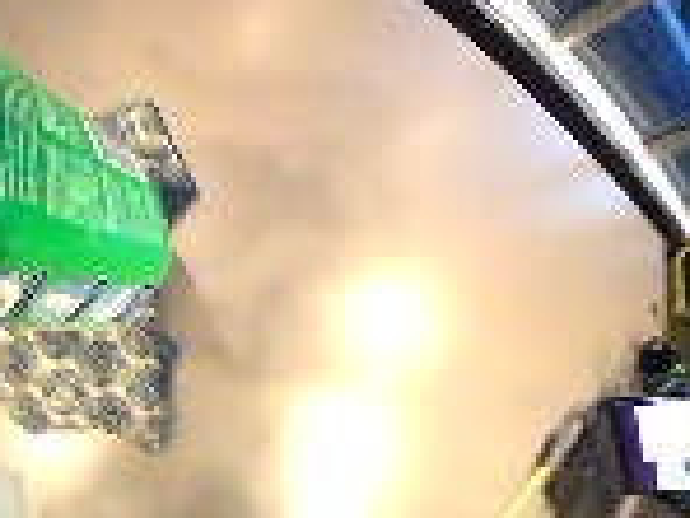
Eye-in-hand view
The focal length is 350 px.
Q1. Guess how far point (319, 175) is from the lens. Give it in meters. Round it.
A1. 0.40

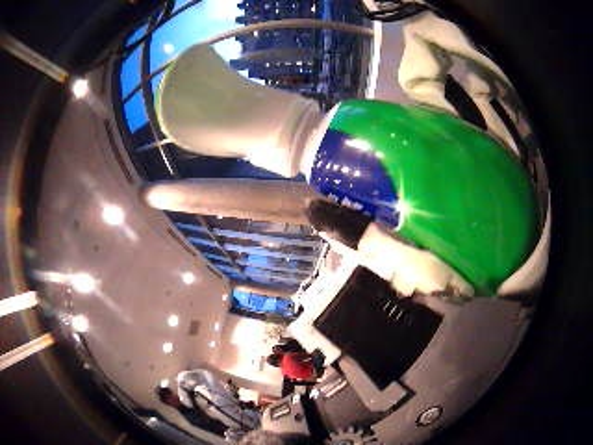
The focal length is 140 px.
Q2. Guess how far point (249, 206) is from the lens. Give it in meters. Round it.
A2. 1.79

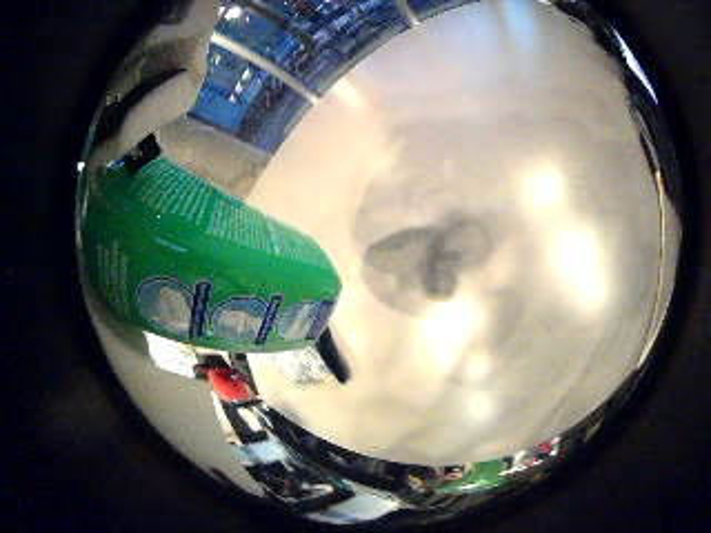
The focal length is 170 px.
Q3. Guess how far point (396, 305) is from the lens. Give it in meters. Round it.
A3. 0.19

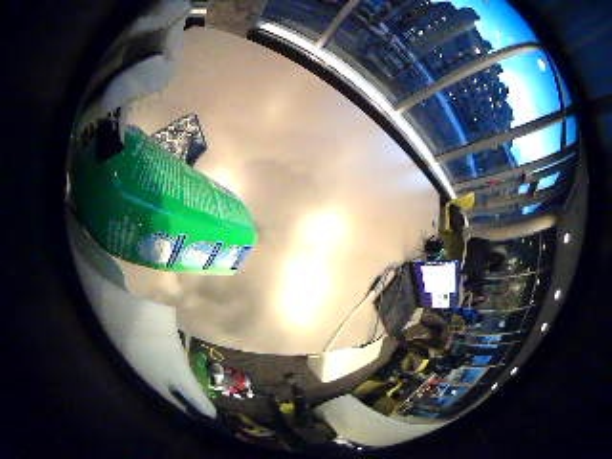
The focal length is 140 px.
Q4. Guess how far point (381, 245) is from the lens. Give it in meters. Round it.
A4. 0.51

